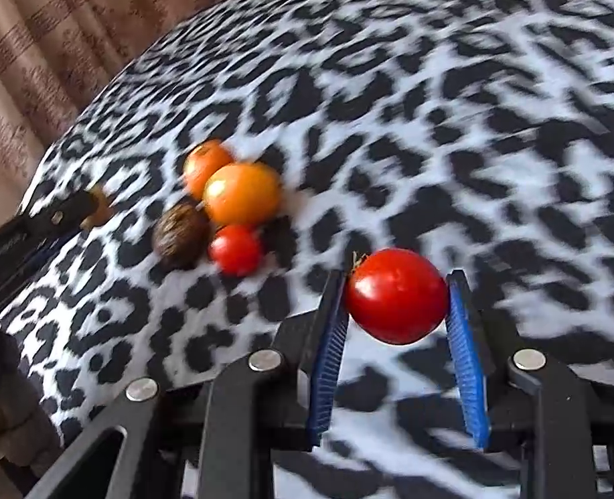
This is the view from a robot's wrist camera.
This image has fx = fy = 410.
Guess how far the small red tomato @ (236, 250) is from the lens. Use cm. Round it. Somewhere near 22 cm.
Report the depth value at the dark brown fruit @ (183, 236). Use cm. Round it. The depth is 24 cm.
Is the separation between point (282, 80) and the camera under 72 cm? Yes
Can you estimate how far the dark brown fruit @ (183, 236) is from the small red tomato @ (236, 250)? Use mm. Roughly 46 mm.
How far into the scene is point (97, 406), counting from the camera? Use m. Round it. The depth is 0.22 m.
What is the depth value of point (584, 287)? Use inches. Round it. About 6 in from the camera.
